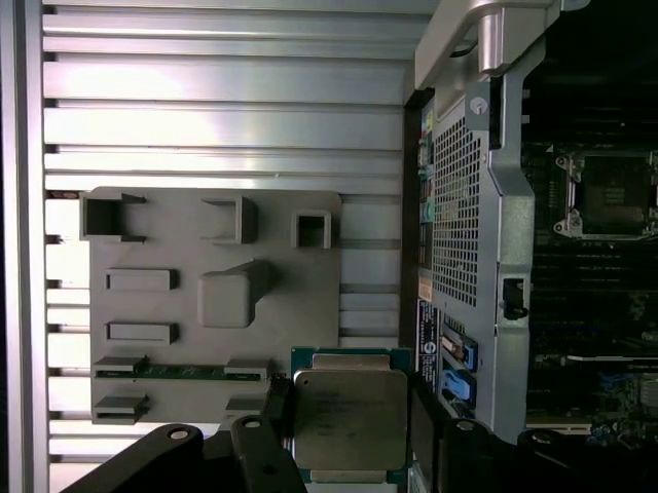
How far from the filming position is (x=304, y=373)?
0.150 metres

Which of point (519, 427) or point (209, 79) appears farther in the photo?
point (209, 79)

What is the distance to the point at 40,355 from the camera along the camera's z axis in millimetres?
362

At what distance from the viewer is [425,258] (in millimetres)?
325

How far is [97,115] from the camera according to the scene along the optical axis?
1.158 ft

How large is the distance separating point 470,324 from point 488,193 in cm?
7.3

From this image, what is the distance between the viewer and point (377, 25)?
0.352m

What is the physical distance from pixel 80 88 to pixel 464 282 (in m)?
0.355

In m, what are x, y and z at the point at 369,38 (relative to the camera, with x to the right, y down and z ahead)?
(0.037, -0.188, 0.352)

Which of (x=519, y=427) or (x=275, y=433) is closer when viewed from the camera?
(x=275, y=433)

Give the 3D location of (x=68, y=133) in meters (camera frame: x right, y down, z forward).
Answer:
(-0.227, -0.106, 0.354)

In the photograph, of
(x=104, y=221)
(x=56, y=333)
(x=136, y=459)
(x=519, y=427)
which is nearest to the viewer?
(x=136, y=459)

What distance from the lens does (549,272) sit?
345 mm

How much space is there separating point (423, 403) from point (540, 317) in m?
0.265

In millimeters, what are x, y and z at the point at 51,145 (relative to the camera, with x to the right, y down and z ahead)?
(-242, -96, 355)

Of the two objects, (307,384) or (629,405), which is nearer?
(307,384)

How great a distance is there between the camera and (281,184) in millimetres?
357

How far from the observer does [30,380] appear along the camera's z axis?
0.365m

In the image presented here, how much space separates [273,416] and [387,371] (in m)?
0.049

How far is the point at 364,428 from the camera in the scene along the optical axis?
15.0 centimetres

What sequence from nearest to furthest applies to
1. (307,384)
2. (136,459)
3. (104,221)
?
(136,459)
(307,384)
(104,221)

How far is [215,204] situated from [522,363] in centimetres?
25.9

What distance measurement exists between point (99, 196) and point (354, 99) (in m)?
0.224
